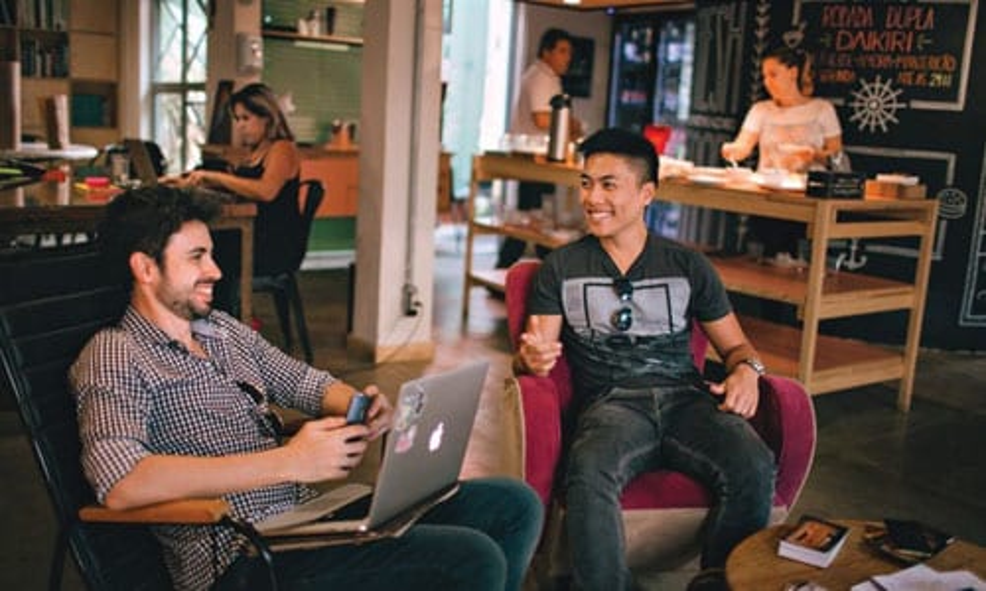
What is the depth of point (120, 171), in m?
4.95
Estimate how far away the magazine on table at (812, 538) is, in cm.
216.4
